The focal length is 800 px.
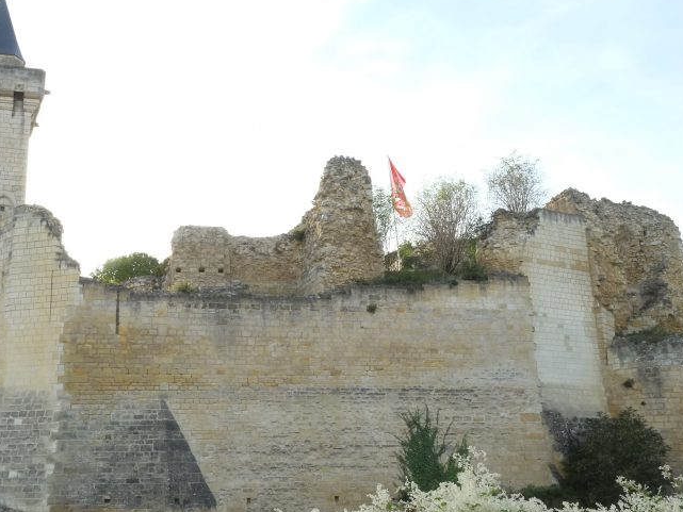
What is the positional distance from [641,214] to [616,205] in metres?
0.73

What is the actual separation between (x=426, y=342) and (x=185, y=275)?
19.9 ft

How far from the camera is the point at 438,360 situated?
54.3 ft

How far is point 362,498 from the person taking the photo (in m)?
14.9

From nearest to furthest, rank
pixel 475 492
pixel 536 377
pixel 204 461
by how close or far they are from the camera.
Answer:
pixel 475 492
pixel 204 461
pixel 536 377

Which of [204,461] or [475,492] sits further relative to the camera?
[204,461]

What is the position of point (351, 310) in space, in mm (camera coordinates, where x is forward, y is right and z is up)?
(16272, 176, -1107)

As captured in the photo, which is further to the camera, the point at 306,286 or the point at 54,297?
the point at 306,286

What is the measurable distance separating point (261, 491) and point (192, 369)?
2589 mm

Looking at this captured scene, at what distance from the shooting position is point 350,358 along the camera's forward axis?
15.9m

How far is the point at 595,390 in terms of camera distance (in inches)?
709

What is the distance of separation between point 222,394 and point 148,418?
1.46 meters

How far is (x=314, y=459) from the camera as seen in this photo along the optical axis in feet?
49.1

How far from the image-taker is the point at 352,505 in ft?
48.8

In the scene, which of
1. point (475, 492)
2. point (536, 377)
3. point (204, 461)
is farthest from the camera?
point (536, 377)

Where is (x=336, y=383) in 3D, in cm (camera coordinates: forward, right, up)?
(1566, -11, -251)

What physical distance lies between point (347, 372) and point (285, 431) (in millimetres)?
1775

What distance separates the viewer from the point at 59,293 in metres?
14.7

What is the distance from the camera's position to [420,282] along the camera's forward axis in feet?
55.6

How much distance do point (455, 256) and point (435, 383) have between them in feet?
17.3

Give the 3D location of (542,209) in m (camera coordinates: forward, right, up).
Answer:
(18.70, 4.45, 1.02)

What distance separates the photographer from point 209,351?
15096mm

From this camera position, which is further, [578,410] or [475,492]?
[578,410]
